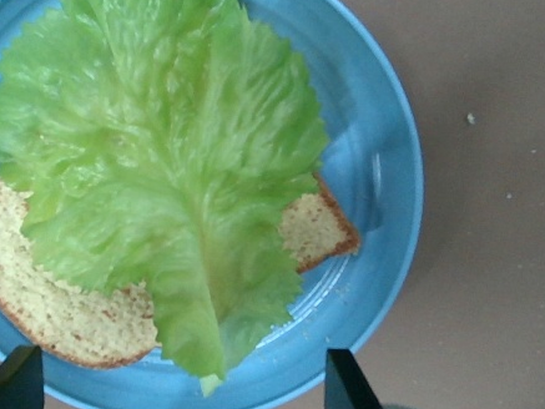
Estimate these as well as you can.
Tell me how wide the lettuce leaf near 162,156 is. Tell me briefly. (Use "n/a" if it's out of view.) I'd estimate 140 mm.
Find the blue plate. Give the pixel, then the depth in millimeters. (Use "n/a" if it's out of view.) 368,151, 191 mm
